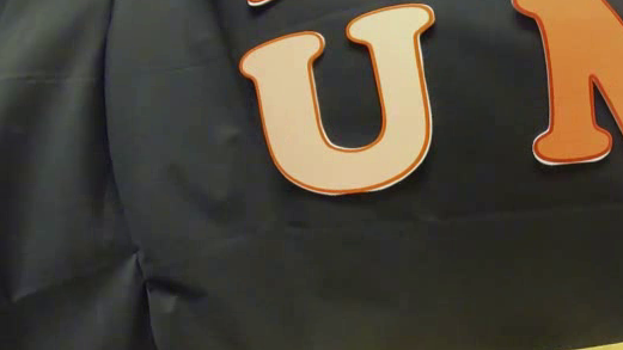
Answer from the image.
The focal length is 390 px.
**which is nearer, point [255, 12] or point [481, 296]**
Point [481, 296]

**Which is nearer to the camera, would you say: point [191, 146] or point [547, 302]?**
Point [547, 302]

**Does point [209, 50] fall at a range of less than 0.7 m from the camera? Answer yes or no.**
Yes

**Point [298, 102] is how far from the camera?**
Approx. 0.325 m

**what is distance of point [297, 276] to the camera**
Approx. 0.356 m

**Distance of point [191, 146] relative to point [481, 296]?**
Approx. 0.315 m

**I'd like to know the distance between point [298, 102] and point [297, 276].**
Approx. 0.181 m

